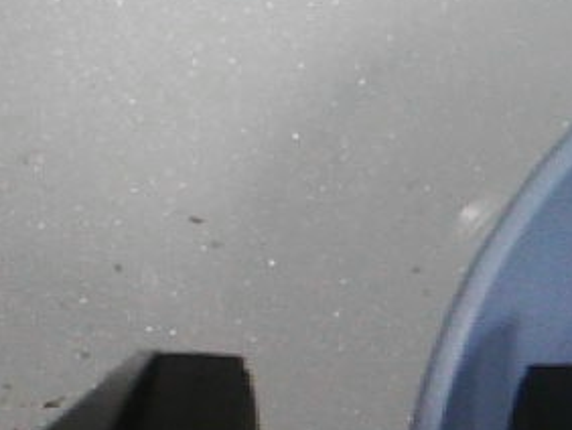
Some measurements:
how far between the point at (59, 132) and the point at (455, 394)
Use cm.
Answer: about 9.1 cm
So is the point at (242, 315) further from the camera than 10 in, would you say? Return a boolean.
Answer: false
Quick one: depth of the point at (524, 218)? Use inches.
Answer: about 4.3 in
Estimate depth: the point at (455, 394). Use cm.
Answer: about 10.9 cm
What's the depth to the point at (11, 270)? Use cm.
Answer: about 17.0 cm
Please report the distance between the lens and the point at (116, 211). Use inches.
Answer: about 6.7 in
